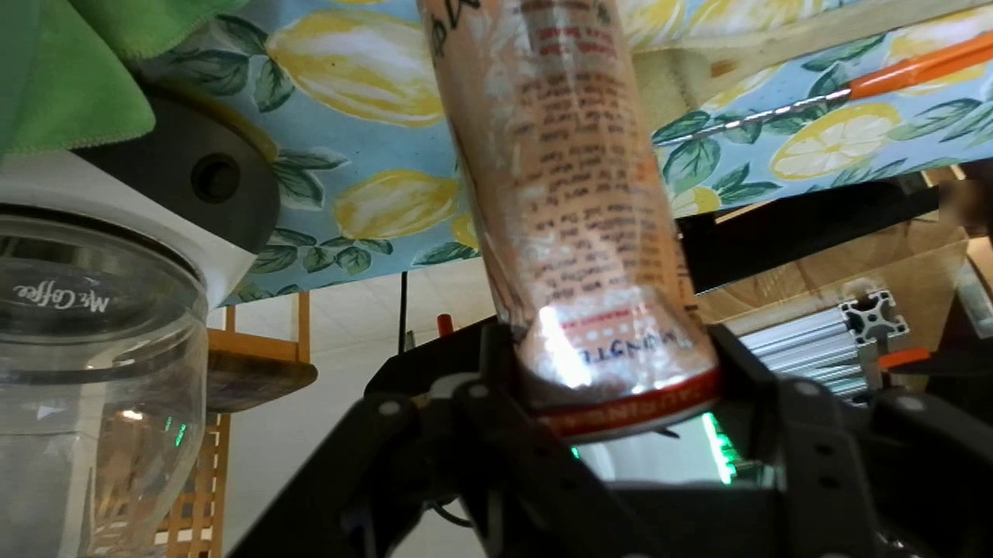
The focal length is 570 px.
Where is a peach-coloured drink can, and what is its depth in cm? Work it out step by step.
Pixel: (580, 249)
Edges: (477, 231), (660, 179)
Size in pixels = √((660 - 477)² + (231 - 179)²) = 190 px
Real size ≈ 5.1 cm
Depth = focal length × real size / size in pixels = 570 × 5.1 / 190 = 15.3 cm
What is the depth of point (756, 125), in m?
0.341
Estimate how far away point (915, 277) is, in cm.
43.7
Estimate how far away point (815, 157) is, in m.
0.383
